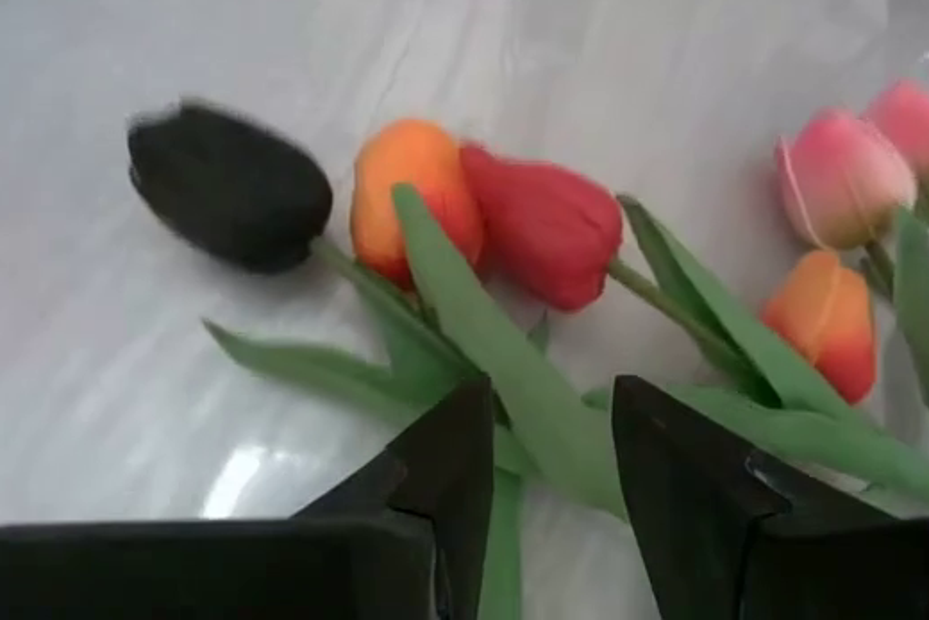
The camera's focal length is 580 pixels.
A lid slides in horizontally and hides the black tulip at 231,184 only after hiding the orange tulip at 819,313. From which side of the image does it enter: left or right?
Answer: Right
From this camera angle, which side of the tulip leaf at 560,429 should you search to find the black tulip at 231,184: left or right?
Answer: Left
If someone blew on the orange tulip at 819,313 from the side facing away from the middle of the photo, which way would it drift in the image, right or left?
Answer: Left
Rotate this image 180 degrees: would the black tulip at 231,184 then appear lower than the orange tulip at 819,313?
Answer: Yes
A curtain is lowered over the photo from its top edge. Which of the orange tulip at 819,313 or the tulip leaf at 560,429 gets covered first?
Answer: The orange tulip
